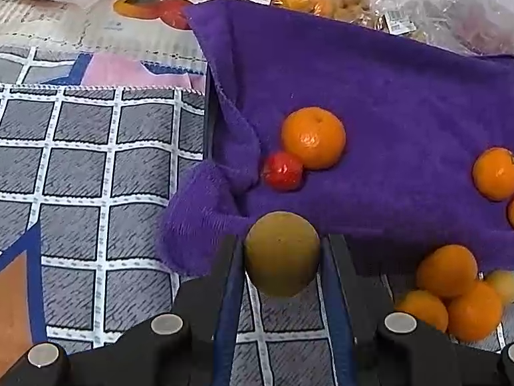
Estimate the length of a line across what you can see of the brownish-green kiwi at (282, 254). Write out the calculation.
Physical size ≈ 2.5 cm
Edge pixels: (282, 211), (282, 297)
Apparent size = 297 - 211 = 86 px
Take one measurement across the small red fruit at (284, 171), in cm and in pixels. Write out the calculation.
Physical size ≈ 2.4 cm
Edge pixels: (265, 165), (303, 178)
Apparent size = √((303 - 265)² + (178 - 165)²) = 40 px
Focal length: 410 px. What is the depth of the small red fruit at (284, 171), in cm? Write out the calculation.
Depth = focal length × physical size / apparent size = 410 × 2.4 / 40 = 24.6 cm
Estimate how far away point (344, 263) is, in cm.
9.9
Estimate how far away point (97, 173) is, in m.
0.224
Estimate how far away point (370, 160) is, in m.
0.292
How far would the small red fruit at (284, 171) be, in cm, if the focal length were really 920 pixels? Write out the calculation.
Depth = focal length × physical size / apparent size = 920 × 2.4 / 40 = 55.2 cm
